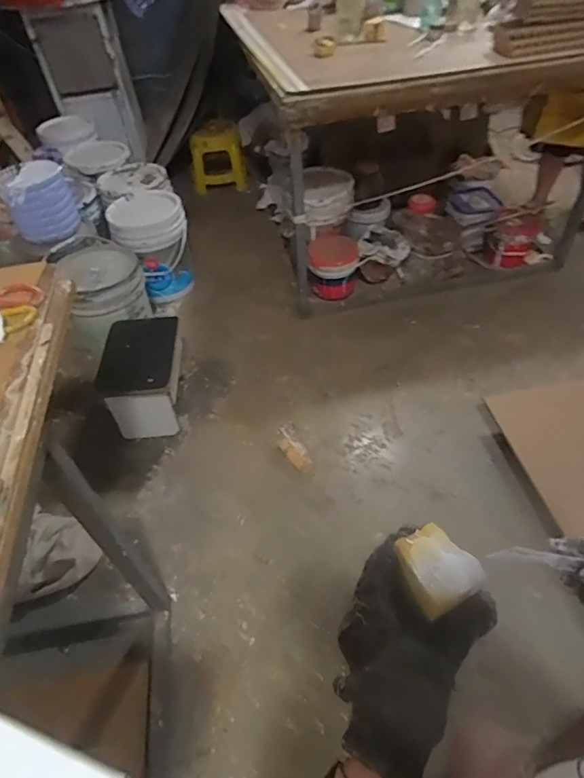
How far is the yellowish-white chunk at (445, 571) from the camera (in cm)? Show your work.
Edges: (414, 530), (461, 603)
Physical size ≈ 5.8 cm
Apparent size = sqrt((461 - 414)^2 + (603 - 530)^2) = 87 px
Focal length ≈ 480 px
Depth = focal length * physical size / apparent size = 480 * 5.8 / 87 = 32.0 cm
